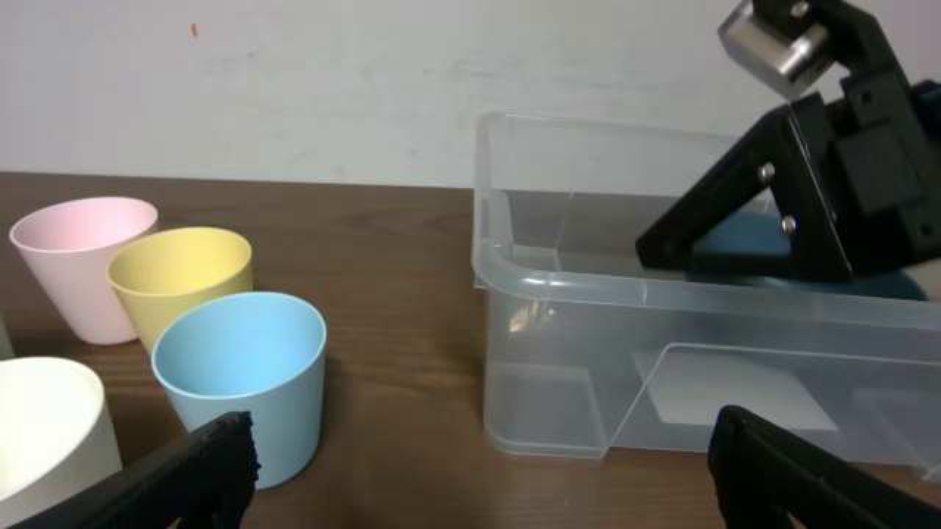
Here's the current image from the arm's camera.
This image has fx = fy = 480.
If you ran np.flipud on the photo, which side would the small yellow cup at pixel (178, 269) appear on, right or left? left
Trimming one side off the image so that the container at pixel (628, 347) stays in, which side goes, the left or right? left
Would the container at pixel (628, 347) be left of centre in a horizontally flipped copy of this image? yes
